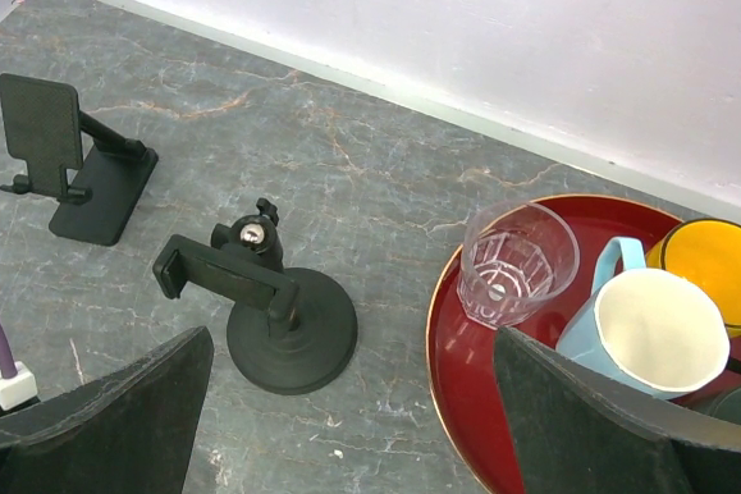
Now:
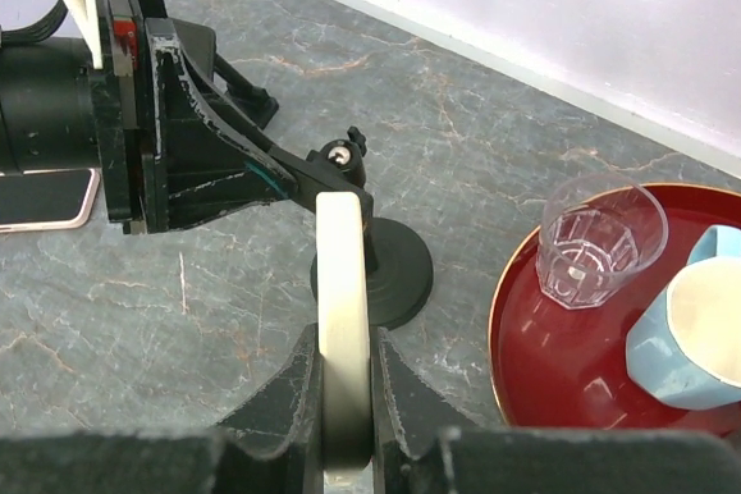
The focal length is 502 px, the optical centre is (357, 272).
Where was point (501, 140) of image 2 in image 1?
[398, 168]
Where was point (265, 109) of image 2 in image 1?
[144, 162]
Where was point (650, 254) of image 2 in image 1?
[564, 269]
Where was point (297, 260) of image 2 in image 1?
[211, 326]
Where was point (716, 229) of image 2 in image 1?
[618, 241]
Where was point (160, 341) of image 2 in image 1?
hidden
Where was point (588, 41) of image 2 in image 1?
[464, 65]
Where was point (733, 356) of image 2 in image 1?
[660, 361]
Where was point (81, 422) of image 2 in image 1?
out of view
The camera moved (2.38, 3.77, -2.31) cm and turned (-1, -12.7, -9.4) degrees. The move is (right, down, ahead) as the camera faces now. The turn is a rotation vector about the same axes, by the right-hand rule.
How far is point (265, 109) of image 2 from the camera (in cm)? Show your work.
Match in image 1: (144, 162)
Lens distortion: small
With the camera's turn undone = (144, 162) rotated by (1, 12.7, 9.4) degrees = (285, 137)
Parallax in y = 137 - 109 = 28 px
Pixels from centre = 137 - 272 = -135 px
Depth = (focal length * move down - pixels from centre * move ahead) / parallax = (502 * 3.77 - (-135) * (-2.31)) / 28 = (1892.54 - 311.85) / 28 = 1580.69 / 28 = 56.5 cm
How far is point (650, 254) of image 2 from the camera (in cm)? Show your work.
Match in image 1: (564, 269)
Lens distortion: small
With the camera's turn undone = (564, 269) rotated by (1, 12.7, 9.4) degrees = (707, 307)
Parallax in x = 707 - 650 = 57 px
Pixels from centre = 707 - 357 = 350 px
Depth = (focal length * move right - pixels from centre * move ahead) / parallax = (502 * 2.38 - 350 * (-2.31)) / 57 = (1194.76 - (-808.5)) / 57 = 2003.26 / 57 = 35.1 cm
